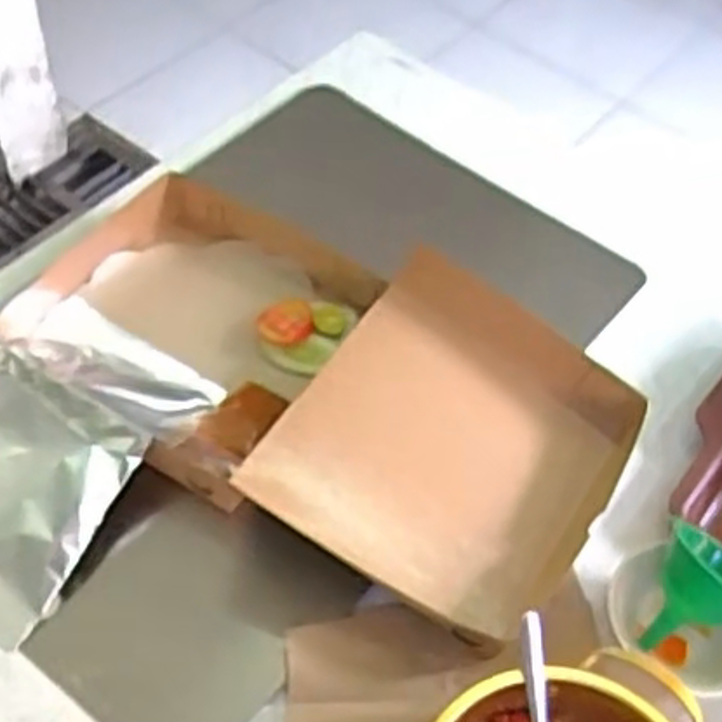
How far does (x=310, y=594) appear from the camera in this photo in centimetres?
72.5

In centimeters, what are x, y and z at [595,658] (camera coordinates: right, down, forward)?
(14.9, 18.9, 64.3)

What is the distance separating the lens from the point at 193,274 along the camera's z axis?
0.89 metres

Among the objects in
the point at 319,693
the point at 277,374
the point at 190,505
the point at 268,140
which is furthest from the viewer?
the point at 268,140

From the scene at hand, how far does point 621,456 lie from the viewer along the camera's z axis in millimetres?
768

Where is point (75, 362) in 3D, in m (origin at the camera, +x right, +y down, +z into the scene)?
(-0.221, 0.002, 0.825)

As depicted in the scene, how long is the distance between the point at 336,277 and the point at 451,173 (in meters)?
0.17

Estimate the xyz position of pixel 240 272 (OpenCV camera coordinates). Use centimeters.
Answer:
(-10.3, -7.5, 91.3)

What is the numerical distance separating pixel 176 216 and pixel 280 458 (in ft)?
0.90

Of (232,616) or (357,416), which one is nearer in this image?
(232,616)

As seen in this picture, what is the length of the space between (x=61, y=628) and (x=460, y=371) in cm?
35.0

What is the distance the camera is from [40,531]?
2.420 ft

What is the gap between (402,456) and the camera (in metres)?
0.79

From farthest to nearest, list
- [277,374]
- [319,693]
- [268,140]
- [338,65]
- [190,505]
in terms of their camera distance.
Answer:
[338,65]
[268,140]
[277,374]
[190,505]
[319,693]

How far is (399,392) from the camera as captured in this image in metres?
0.81

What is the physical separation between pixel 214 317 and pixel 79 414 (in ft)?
0.52

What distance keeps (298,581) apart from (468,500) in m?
0.14

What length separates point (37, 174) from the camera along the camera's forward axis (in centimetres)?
210.2

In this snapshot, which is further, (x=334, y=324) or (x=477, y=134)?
(x=477, y=134)

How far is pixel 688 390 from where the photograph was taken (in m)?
0.86

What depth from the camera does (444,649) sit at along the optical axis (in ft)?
2.31

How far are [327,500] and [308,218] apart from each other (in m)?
0.38
